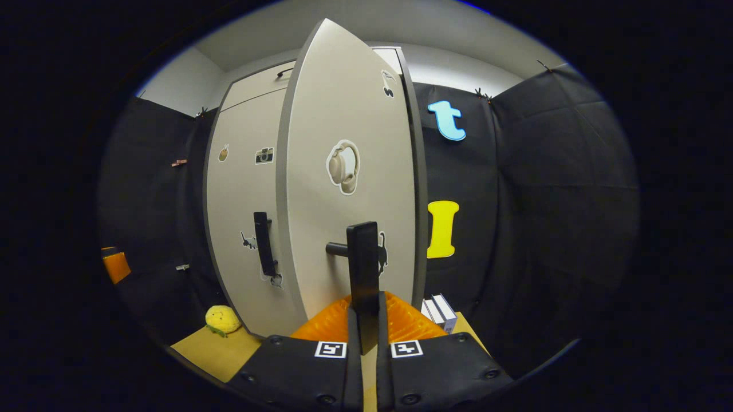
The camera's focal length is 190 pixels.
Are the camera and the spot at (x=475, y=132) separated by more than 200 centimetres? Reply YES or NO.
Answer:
NO
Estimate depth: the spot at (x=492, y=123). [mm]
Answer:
704 millimetres
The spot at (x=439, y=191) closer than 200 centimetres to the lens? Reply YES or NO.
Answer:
YES
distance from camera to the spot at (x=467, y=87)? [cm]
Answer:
69.3 centimetres
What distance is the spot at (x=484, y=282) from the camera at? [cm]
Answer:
80.1 centimetres
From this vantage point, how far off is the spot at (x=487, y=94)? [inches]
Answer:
26.9 inches
